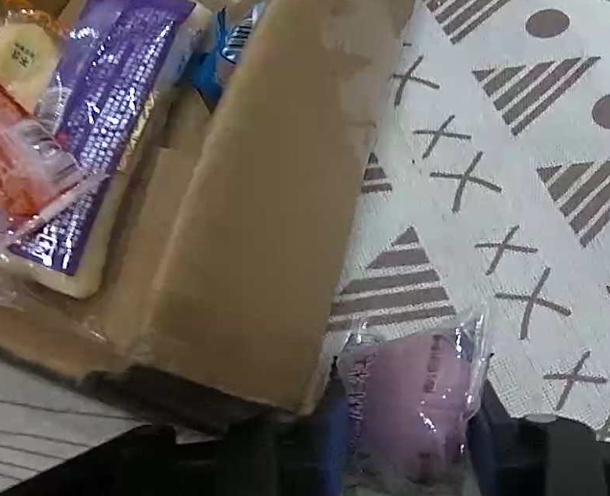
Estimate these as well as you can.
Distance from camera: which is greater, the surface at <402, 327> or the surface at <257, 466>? surface at <402, 327>
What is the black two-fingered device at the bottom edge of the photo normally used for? gripping and picking up objects
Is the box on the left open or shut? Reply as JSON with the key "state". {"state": "open"}
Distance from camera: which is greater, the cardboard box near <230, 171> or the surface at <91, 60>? surface at <91, 60>
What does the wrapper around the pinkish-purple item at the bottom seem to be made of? It seems to be made of thin, clear plastic with dark printing on it.
